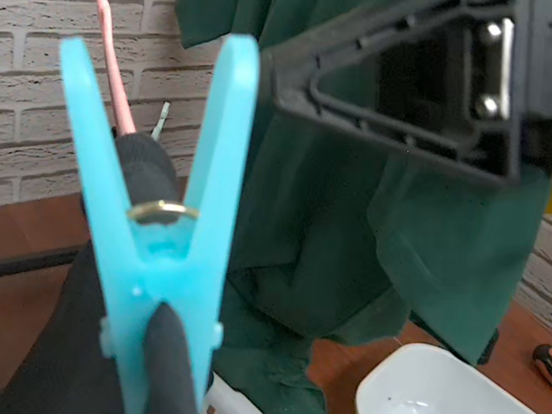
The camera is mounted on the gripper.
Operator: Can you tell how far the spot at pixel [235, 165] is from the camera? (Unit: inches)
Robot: 3.4 in
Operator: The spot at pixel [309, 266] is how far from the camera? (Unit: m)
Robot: 0.493 m
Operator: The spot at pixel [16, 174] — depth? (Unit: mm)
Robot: 720 mm
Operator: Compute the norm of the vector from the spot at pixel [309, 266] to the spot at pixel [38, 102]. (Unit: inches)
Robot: 16.9 in
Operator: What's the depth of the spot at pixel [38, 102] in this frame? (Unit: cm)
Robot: 69.2 cm
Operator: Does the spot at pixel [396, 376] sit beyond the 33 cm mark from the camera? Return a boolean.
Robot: True
